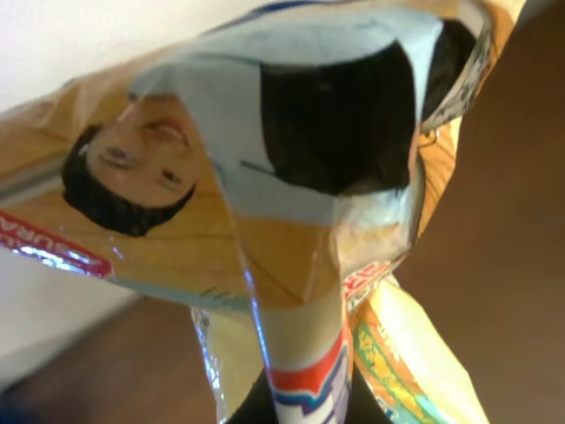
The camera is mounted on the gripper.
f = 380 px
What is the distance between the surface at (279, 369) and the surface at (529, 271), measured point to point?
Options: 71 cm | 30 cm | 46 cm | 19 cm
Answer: 30 cm
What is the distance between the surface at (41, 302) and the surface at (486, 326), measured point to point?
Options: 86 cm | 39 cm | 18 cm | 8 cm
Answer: 39 cm
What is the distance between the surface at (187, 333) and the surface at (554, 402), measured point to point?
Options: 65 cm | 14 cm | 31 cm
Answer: 31 cm
